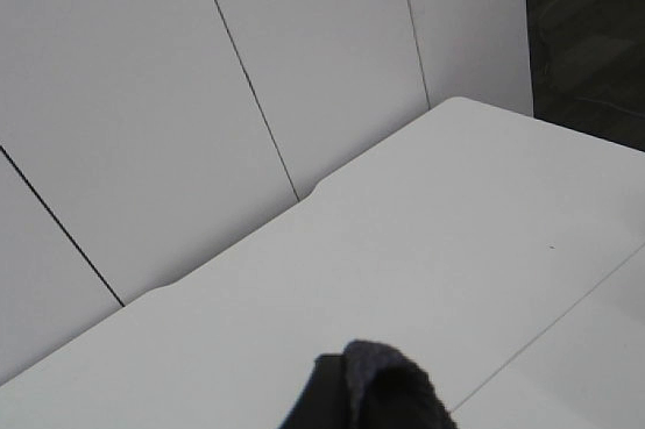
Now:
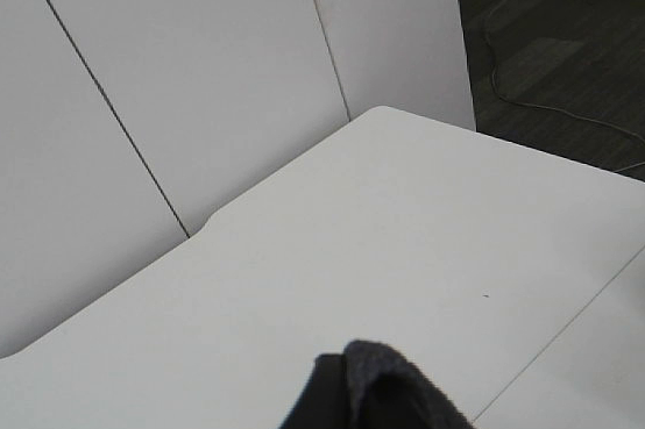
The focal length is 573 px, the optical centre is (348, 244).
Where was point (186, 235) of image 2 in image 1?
[297, 199]
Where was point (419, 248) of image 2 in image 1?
[497, 210]
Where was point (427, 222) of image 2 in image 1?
[503, 191]
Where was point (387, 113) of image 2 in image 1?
[463, 102]
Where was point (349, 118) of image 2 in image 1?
[430, 105]
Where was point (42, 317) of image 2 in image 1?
[190, 256]
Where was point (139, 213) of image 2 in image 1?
[264, 177]
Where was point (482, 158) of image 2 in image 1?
[548, 142]
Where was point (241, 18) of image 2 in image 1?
[353, 21]
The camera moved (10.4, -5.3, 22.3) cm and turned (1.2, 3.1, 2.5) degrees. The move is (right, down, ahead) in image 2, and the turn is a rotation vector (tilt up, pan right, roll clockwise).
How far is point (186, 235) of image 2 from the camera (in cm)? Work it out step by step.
Match in image 1: (297, 199)
Lens distortion: small
With the camera's turn undone = (297, 199) rotated by (-1.2, -3.1, -2.5) degrees = (264, 214)
Shift in x = 264 − 186 = 78 px
Pixels from centre = 264 − 348 = -84 px
Depth = (focal length × move right − pixels from centre × move ahead) ÷ shift = (573 × 10.4 − (-84) × 22.3) ÷ 78 = (5959.2 − (-1873.2)) ÷ 78 = 7832.4 ÷ 78 = 100.4 cm
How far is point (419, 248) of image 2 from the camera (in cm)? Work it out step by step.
Match in image 1: (497, 210)
Lens distortion: small
With the camera's turn undone = (497, 210) rotated by (-1.2, -3.1, -2.5) degrees = (463, 217)
Shift in x = 463 − 419 = 44 px
Pixels from centre = 463 − 348 = 115 px
Depth = (focal length × move right − pixels from centre × move ahead) ÷ shift = (573 × 10.4 − 115 × 22.3) ÷ 44 = (5959.2 − 2564.5) ÷ 44 = 3394.7 ÷ 44 = 77.2 cm
